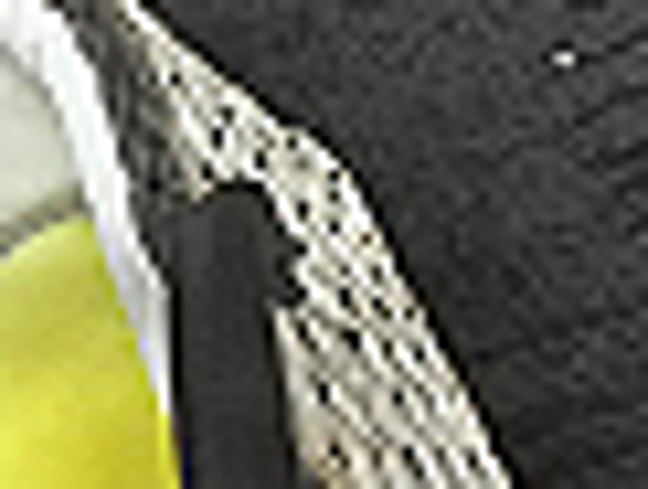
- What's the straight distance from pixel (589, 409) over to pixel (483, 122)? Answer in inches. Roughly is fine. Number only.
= 4
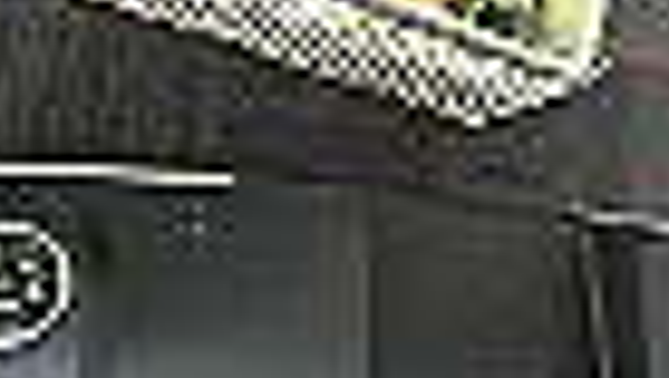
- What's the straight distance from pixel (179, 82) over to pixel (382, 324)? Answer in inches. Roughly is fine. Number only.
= 12
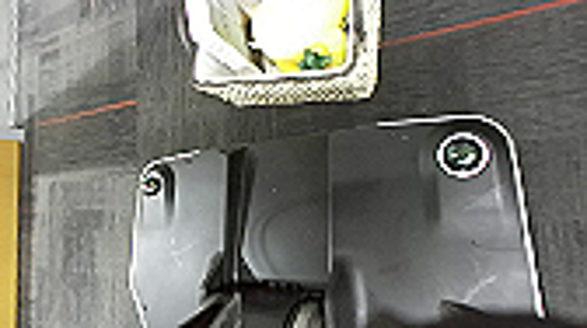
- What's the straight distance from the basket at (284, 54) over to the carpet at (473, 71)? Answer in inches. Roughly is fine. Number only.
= 15
